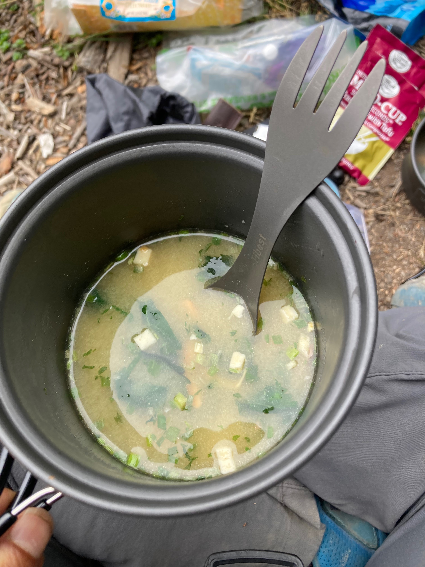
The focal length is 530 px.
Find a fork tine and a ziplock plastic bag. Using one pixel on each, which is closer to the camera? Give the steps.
Fork tine: pixel (359, 106), depth ≈ 19.6 cm
Ziplock plastic bag: pixel (245, 62), depth ≈ 37.3 cm
Depths: 19.6 < 37.3
Closer: fork tine
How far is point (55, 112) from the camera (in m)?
0.395
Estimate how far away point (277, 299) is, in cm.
27.9
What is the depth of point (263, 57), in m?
0.370
